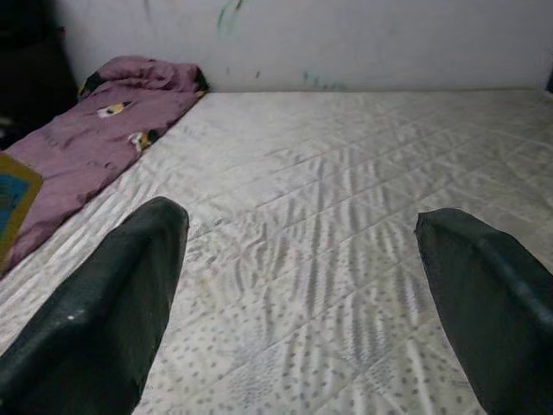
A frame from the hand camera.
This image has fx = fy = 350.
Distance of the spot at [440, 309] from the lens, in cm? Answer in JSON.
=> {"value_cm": 9.3}
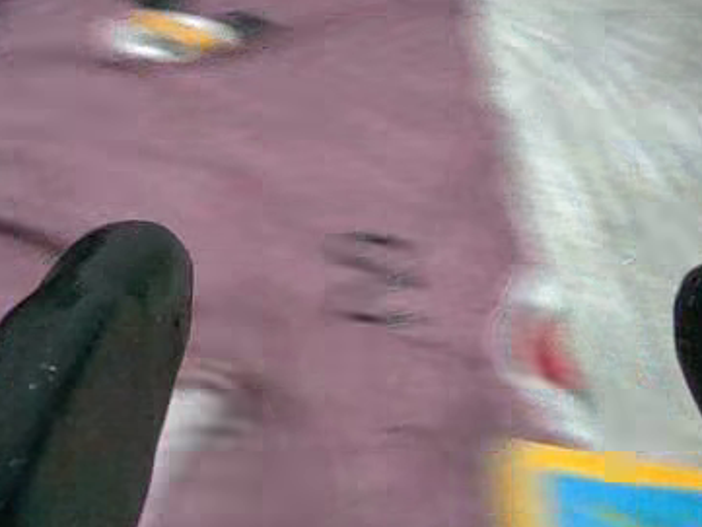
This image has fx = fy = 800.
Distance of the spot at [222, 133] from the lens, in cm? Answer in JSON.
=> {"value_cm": 54.8}
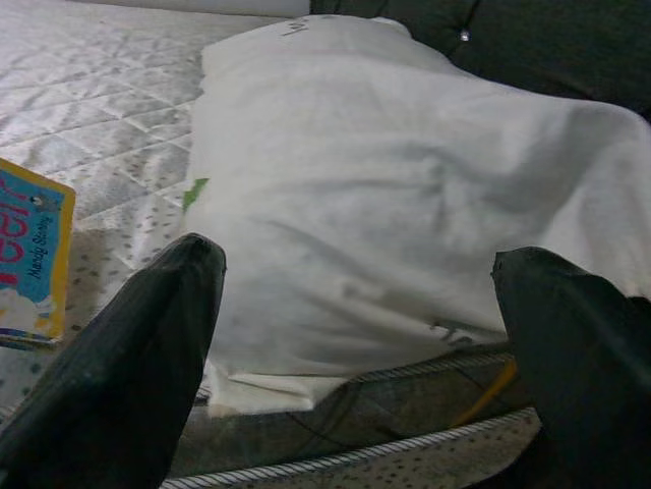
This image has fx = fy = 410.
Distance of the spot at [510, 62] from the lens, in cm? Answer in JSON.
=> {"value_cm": 42.3}
